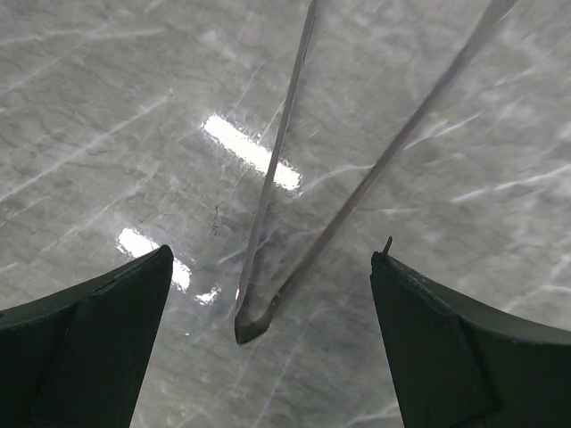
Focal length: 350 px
I want to know how far the point at (86, 180) is from the camera. (Unit: mm) Answer in a sentence.
Answer: It's about 205 mm away.
camera to the point at (149, 203) distance pls
(Unit: mm) Tell me briefly.
Answer: Estimated at 207 mm.
Is the point at (138, 226) nearer than 110 mm to the camera or not?
Answer: no
Is the point at (563, 283) less than 400 mm away from where the picture was taken?
Answer: yes
Distance of the point at (402, 18) from the lens (mm)? Tell me briefly.
Answer: Somewhere near 212 mm.
Estimate the distance from the camera to the point at (126, 251). (Unit: mm) Tell me briefly.
Answer: 208 mm, roughly.
